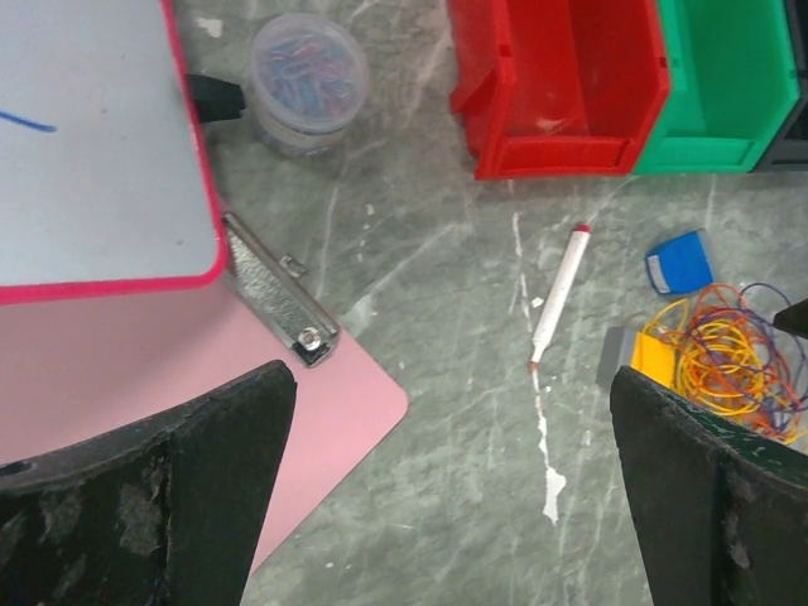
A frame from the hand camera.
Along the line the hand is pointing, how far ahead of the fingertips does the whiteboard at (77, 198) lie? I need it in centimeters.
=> 7.9 cm
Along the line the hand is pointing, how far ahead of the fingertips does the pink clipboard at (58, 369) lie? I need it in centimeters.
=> 6.2 cm
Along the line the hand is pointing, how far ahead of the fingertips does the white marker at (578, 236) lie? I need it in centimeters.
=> 20.3 cm
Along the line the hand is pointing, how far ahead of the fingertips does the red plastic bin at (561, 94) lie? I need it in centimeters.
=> 29.6 cm
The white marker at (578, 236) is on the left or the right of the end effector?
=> right
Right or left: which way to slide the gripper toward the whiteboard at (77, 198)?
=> left
